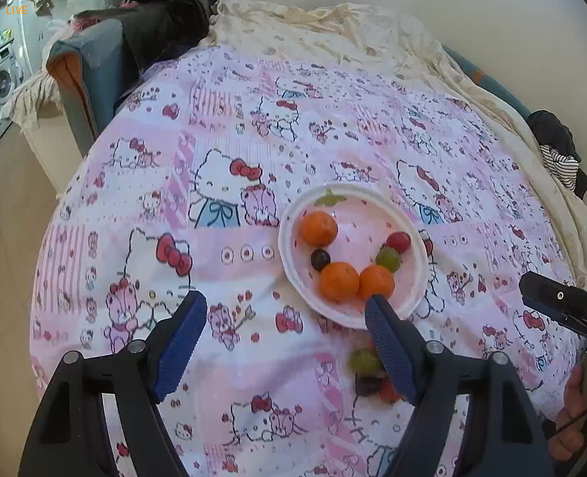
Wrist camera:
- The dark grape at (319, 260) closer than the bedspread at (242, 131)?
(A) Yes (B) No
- (A)
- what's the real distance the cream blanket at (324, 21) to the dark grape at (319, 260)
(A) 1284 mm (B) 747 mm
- (A)
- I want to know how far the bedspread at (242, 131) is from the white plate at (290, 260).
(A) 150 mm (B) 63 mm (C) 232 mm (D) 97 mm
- (C)
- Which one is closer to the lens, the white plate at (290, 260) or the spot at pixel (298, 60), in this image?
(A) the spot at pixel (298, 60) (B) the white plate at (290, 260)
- (B)
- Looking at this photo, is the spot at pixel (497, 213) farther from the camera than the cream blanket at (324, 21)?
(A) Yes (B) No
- (B)
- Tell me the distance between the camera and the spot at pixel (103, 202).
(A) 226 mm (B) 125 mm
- (A)
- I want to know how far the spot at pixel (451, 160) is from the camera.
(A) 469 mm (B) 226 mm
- (A)
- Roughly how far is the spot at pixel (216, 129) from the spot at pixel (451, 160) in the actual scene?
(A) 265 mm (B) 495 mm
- (B)
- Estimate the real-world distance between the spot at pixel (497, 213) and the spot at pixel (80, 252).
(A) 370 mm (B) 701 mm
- (B)
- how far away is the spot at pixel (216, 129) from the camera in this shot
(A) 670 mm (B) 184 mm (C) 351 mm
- (C)
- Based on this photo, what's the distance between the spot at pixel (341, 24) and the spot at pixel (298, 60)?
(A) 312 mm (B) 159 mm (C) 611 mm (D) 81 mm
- (C)
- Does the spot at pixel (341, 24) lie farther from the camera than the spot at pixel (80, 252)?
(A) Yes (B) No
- (A)
